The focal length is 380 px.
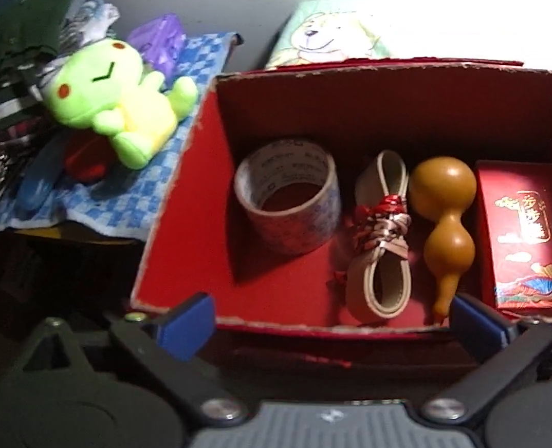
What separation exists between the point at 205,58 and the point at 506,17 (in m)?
0.49

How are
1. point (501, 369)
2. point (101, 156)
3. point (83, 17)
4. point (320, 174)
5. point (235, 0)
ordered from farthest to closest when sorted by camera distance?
point (235, 0) > point (83, 17) > point (101, 156) > point (320, 174) > point (501, 369)

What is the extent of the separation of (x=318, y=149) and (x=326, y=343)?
18.7 cm

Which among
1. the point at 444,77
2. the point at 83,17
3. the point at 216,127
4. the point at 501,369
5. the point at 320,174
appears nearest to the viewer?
the point at 501,369

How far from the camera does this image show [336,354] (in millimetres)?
161

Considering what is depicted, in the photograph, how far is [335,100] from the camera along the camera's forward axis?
0.913ft

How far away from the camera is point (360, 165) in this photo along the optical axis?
0.33 meters

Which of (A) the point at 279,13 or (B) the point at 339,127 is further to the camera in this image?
(A) the point at 279,13

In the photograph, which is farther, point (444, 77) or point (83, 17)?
point (83, 17)

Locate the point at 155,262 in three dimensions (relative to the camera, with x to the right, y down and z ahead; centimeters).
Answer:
(-6.8, 2.2, 20.8)

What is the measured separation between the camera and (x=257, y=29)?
679 mm

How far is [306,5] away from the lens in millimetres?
583

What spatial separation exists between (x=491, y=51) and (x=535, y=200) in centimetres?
29.5

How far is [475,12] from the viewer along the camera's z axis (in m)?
0.48

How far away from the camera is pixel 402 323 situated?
268 mm

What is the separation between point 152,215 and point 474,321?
0.38 m

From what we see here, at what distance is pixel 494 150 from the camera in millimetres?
284

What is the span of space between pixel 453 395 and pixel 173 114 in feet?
1.53

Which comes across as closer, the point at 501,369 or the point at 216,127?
the point at 501,369

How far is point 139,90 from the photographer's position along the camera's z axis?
434 millimetres

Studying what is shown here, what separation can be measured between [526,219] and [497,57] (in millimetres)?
298

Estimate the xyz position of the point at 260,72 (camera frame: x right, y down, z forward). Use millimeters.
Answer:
(-14, -112, 270)

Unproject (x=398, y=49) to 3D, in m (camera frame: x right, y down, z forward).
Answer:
(0.158, -0.234, 0.452)
